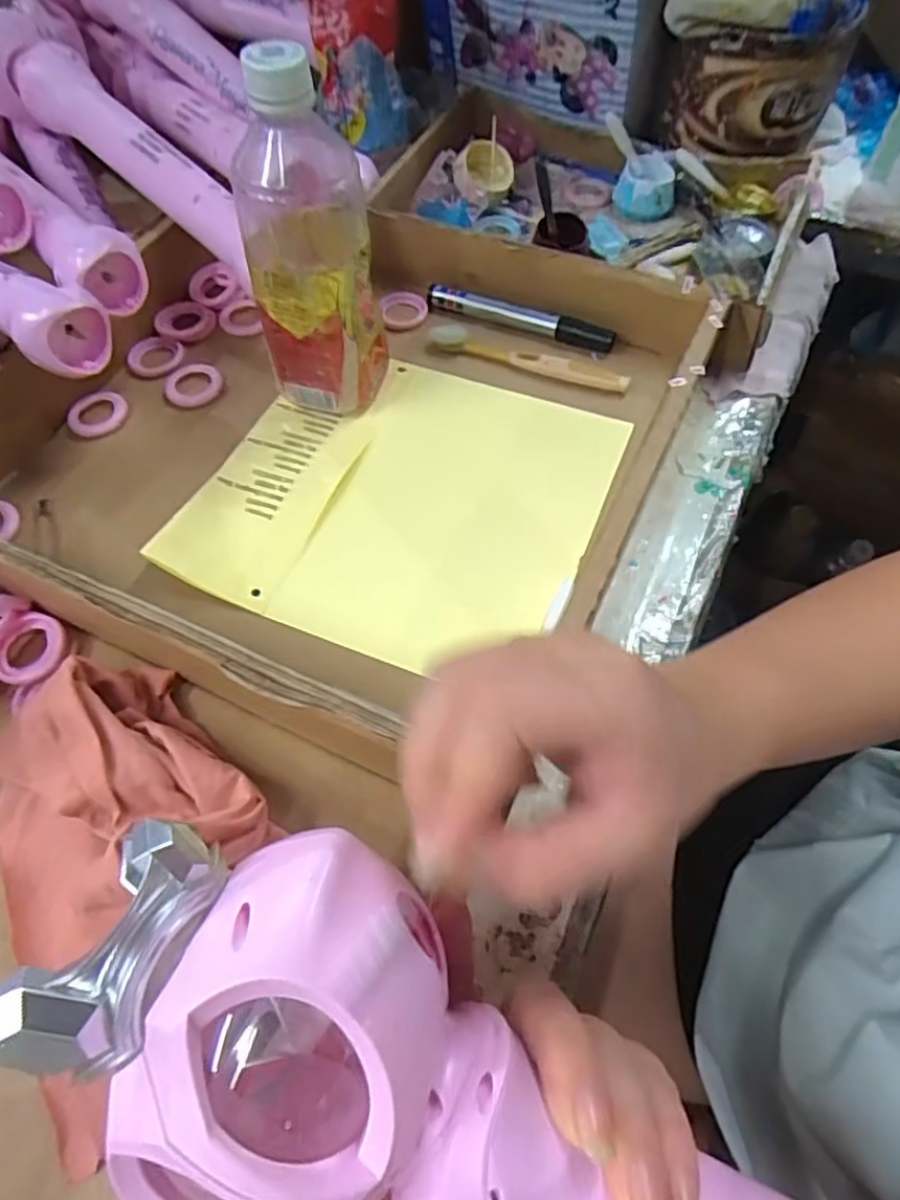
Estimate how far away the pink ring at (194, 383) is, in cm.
46.6
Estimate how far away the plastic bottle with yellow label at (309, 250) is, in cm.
38.8
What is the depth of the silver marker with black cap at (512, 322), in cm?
48.7
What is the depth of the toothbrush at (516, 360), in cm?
47.1
